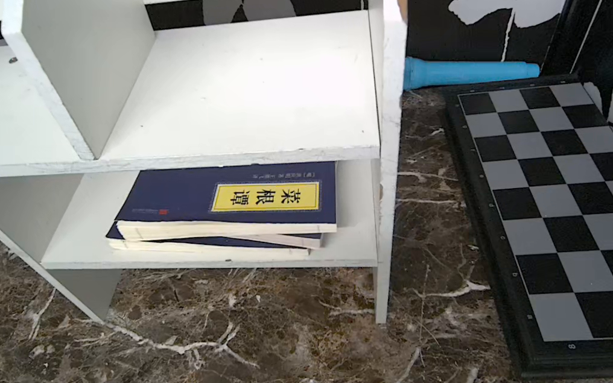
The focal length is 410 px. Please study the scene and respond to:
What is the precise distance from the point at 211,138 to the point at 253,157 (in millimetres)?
32

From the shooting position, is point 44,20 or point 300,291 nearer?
point 44,20

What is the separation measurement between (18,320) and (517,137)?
632 millimetres

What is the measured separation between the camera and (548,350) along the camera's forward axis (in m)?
0.359

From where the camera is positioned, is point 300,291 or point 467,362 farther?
point 300,291

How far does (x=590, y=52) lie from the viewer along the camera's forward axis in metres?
0.568

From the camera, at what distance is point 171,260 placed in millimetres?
362

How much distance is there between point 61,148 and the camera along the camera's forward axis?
0.272m

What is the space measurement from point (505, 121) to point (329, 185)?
0.300m

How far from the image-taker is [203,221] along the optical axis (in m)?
0.333

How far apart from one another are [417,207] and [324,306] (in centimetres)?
16.6

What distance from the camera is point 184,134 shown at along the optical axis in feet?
0.875

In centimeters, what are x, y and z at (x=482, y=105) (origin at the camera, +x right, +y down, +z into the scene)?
(23.4, -10.7, 54.0)

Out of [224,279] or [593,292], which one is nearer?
[593,292]

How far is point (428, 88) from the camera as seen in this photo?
636 mm

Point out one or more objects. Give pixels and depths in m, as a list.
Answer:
- checkered board (604, 212): 0.430 m

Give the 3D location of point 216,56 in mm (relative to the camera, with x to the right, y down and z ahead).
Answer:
(-71, -100, 316)

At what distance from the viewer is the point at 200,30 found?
341mm
